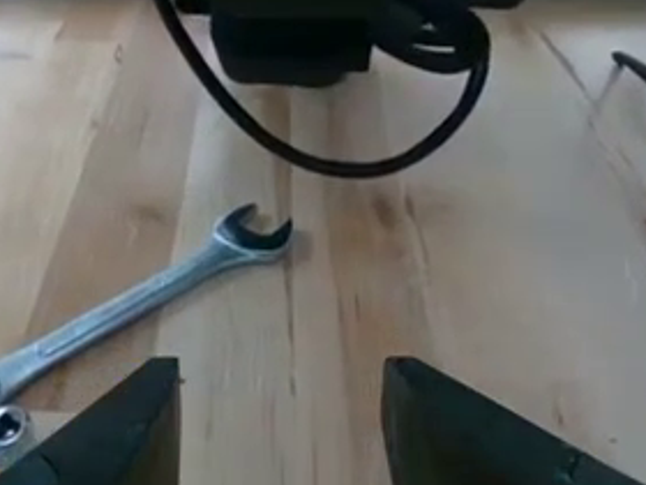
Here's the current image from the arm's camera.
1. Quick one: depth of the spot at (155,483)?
about 80mm
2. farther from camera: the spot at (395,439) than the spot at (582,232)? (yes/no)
no
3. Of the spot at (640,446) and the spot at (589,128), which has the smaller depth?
the spot at (640,446)
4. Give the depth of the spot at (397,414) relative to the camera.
about 101mm
